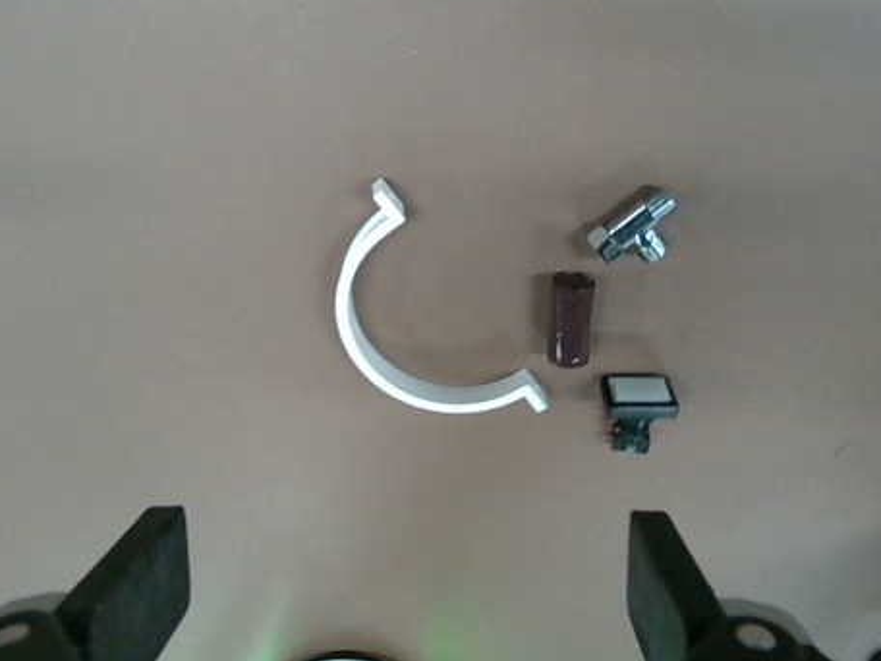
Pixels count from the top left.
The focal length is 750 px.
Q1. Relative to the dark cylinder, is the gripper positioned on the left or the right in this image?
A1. left

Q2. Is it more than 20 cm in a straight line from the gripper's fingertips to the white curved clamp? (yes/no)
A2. yes

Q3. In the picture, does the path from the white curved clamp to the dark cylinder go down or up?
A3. up

